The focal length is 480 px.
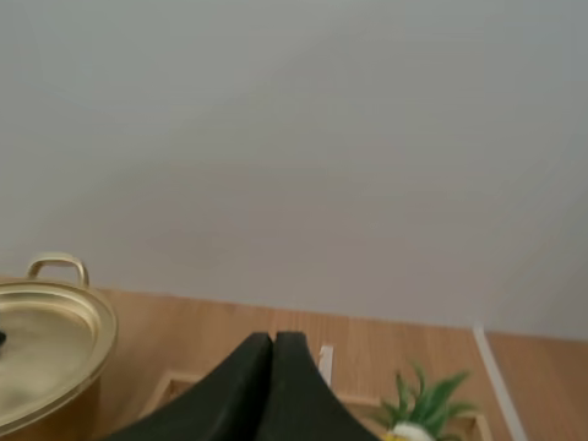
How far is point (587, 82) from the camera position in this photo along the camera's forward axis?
0.40 meters

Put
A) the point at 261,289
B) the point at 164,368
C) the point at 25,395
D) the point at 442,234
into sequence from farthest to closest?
the point at 261,289, the point at 442,234, the point at 164,368, the point at 25,395

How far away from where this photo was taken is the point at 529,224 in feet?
1.52

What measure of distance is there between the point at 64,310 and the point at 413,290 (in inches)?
13.18

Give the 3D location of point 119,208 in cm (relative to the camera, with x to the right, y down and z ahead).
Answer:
(-18.4, -1.2, 51.8)

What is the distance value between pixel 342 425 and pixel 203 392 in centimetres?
2.5

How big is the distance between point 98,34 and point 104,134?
0.09 meters

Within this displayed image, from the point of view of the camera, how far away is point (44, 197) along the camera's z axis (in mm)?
524

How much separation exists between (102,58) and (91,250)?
210mm

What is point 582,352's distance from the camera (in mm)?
488

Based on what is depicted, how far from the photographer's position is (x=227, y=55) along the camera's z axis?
1.435ft

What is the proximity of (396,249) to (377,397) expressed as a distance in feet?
0.50

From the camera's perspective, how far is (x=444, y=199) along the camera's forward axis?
0.46 m

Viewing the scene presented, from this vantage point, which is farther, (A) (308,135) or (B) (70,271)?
(B) (70,271)

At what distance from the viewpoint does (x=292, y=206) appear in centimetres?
48.9

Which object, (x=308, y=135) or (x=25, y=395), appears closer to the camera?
(x=25, y=395)

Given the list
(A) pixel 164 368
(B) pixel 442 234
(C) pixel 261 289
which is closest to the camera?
(A) pixel 164 368

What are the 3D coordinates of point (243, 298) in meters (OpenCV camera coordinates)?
(-0.056, 0.088, 0.541)

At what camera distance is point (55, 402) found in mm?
297

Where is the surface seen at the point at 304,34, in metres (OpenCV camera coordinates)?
(0.010, -0.164, 0.420)

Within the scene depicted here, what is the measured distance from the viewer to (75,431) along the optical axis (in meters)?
0.34

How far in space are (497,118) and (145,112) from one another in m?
0.34

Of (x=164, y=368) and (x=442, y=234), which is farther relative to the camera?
(x=442, y=234)
